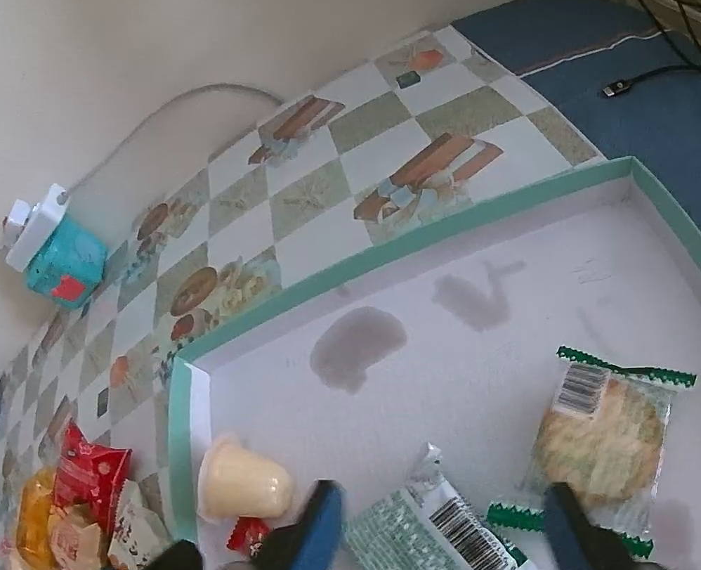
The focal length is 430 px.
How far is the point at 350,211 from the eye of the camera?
0.29 meters

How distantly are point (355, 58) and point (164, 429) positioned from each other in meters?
0.40

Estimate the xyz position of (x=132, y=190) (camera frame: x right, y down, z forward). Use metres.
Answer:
(-0.266, -0.124, 0.471)

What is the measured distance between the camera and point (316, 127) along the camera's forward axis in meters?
0.39

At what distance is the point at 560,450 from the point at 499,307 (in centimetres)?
8.4

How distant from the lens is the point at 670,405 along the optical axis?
12.7 centimetres

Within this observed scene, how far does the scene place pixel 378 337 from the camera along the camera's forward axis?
0.741 ft

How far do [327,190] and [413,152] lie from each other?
68mm

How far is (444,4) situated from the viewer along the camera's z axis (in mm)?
405

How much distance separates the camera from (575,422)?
13.7 cm

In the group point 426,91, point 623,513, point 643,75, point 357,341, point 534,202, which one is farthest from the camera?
point 426,91

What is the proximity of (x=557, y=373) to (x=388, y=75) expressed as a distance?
1.067 ft

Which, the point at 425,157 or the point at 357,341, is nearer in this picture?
the point at 357,341

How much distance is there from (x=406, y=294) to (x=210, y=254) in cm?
19.5

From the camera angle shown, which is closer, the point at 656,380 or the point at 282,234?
the point at 656,380

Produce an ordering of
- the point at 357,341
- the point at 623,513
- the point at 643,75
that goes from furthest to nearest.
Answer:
1. the point at 643,75
2. the point at 357,341
3. the point at 623,513

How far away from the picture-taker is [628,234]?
0.19 m

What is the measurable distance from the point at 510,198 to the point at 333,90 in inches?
10.64

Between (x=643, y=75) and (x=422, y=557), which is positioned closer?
(x=422, y=557)

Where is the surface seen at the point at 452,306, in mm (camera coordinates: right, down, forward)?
(51, 11, 214)

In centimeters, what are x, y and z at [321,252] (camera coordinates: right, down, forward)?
(-1.9, -2.1, 28.4)

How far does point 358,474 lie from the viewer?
0.19 metres

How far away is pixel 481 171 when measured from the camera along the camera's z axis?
26.0 centimetres
